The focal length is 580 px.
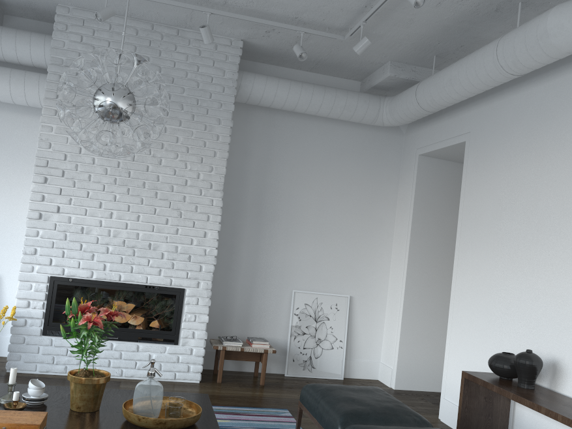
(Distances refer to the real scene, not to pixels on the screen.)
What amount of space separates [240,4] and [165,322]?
9.28 ft

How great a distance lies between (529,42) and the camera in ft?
12.0

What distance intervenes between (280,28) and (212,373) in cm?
332

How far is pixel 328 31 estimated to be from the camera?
16.5 ft

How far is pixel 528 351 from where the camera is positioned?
3.61 meters

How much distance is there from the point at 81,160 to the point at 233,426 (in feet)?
8.67

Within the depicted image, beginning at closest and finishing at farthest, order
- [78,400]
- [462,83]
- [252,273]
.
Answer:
[78,400] → [462,83] → [252,273]

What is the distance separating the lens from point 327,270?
6.20 metres

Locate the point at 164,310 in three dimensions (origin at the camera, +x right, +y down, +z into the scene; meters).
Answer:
(-1.10, 0.87, 5.25)

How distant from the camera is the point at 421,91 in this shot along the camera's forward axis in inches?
201

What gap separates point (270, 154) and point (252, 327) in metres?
1.82

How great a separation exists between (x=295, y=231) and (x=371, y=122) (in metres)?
1.39

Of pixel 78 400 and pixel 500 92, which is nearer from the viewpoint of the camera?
pixel 78 400

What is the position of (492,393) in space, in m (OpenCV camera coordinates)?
(1.42, 1.23, 3.95)

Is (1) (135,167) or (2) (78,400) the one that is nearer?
(2) (78,400)

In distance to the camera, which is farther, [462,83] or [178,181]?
[178,181]

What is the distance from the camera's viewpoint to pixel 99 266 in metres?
5.12

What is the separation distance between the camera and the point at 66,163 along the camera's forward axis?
16.7 ft

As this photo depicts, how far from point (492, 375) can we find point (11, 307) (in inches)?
170

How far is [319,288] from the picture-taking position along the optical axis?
6.18 metres

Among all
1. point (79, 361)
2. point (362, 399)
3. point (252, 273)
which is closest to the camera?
point (362, 399)

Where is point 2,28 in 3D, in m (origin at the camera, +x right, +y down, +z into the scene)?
(-2.50, -1.64, 5.14)

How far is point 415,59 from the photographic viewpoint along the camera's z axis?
5465 mm
